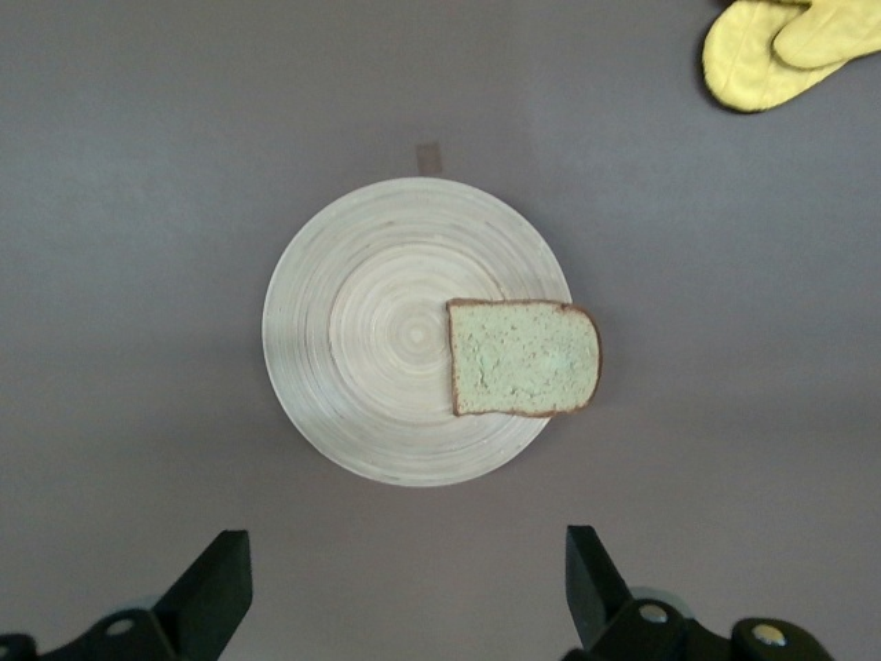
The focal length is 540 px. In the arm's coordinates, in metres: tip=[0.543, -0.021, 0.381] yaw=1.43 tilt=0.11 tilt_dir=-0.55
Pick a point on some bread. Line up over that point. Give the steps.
Bread: pixel (525, 354)
Going straight down, the gripper lands at: (450, 331)
Error right in the picture ≈ 0.070 m
Error up in the picture ≈ -0.019 m
Picture right, in the arm's axes = (cos(yaw), sin(yaw)) = (cos(1.43), sin(1.43)) = (0.140, 0.990)
Picture up, in the arm's axes = (-sin(yaw), cos(yaw)) = (-0.990, 0.140)
Move = error right × picture right + error up × picture up = 0.070 × (0.140, 0.990) + (-0.019) × (-0.990, 0.140) = (0.029, 0.067) m
New position = tip + move = (0.543, -0.021) + (0.029, 0.067) = (0.572, 0.046) m
Length of the move = √(0.029² + 0.067²) = 0.073 m
Already lined up (within 0.02 m)? 0.073 ≥ 0.02, so no
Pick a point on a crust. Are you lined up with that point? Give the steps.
Crust: pixel (454, 302)
Going straight down, the gripper lands at: (450, 331)
Error right in the picture ≈ 0.005 m
Error up in the picture ≈ 0.027 m
Picture right, in the arm's axes = (cos(yaw), sin(yaw)) = (cos(1.43), sin(1.43)) = (0.140, 0.990)
Picture up, in the arm's axes = (-sin(yaw), cos(yaw)) = (-0.990, 0.140)
Move = error right × picture right + error up × picture up = 0.005 × (0.140, 0.990) + 0.027 × (-0.990, 0.140) = (-0.026, 0.009) m
New position = tip + move = (0.543, -0.021) + (-0.026, 0.009) = (0.517, -0.012) m
Length of the move = √((-0.026)² + 0.009²) = 0.028 m
Lined up (within 0.02 m)? 0.028 ≥ 0.02, so no
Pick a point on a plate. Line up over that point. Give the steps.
Plate: pixel (365, 278)
Going straight down, the gripper lands at: (450, 331)
Error right in the picture ≈ -0.083 m
Error up in the picture ≈ 0.051 m
Picture right, in the arm's axes = (cos(yaw), sin(yaw)) = (cos(1.43), sin(1.43)) = (0.140, 0.990)
Picture up, in the arm's axes = (-sin(yaw), cos(yaw)) = (-0.990, 0.140)
Move = error right × picture right + error up × picture up = -0.083 × (0.140, 0.990) + 0.051 × (-0.990, 0.140) = (-0.062, -0.075) m
New position = tip + move = (0.543, -0.021) + (-0.062, -0.075) = (0.481, -0.096) m
Length of the move = √((-0.062)² + (-0.075)²) = 0.097 m
Already lined up (within 0.02 m)? 0.097 ≥ 0.02, so no
